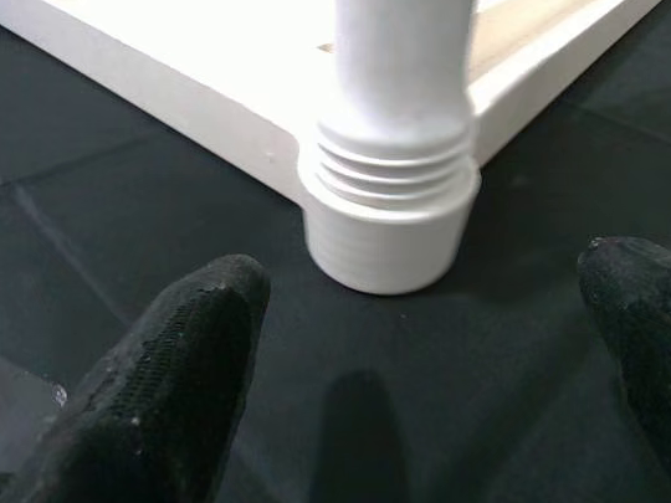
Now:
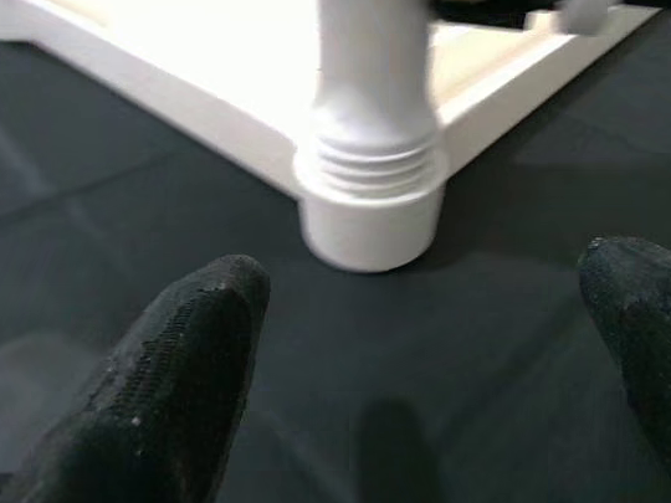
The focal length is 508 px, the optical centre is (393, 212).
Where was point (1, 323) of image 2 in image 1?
out of view
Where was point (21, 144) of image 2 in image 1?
out of view
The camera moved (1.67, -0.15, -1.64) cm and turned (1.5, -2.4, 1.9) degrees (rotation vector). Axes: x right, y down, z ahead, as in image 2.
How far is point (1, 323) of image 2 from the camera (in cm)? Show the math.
Match in image 1: out of view, so can't triangulate
Depth by eye: about 18.0 cm
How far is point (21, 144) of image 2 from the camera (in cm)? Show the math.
Match in image 1: out of view, so can't triangulate
Depth by eye: about 27.7 cm
